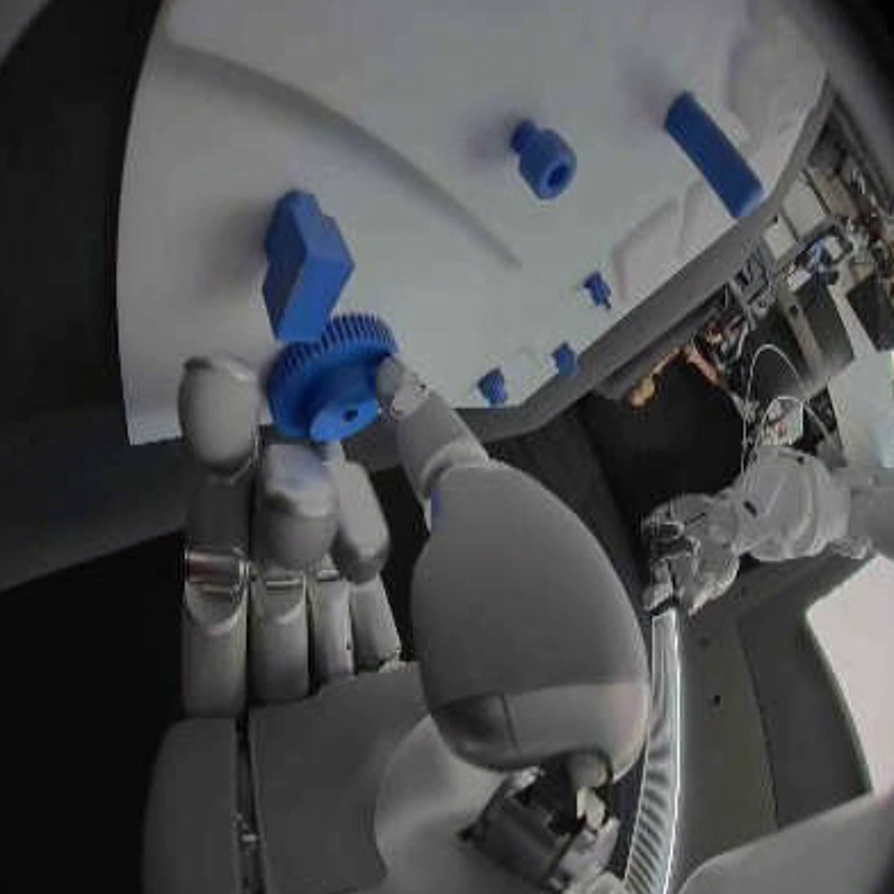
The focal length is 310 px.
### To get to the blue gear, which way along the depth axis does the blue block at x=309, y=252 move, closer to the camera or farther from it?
farther

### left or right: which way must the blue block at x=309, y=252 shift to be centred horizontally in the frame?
right

